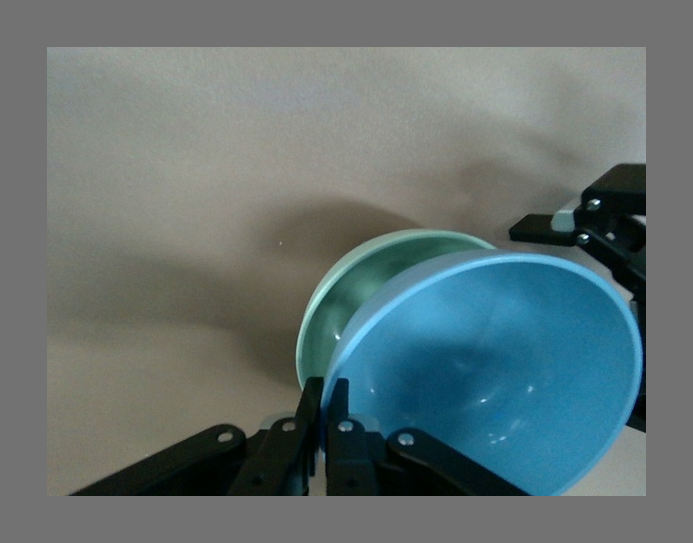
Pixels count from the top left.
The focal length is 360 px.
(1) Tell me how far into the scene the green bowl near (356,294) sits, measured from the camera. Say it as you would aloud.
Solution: Nine inches.
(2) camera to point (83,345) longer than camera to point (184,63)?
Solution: Yep.
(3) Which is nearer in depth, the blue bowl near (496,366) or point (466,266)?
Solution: Point (466,266).
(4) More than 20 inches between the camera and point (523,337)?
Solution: Nope.
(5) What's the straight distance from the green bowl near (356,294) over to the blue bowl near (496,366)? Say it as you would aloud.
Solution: Three inches.
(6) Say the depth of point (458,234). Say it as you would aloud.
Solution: Seven inches.
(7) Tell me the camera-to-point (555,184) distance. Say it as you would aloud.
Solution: Nine inches.
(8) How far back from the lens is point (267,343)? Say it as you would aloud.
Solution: Nine inches.
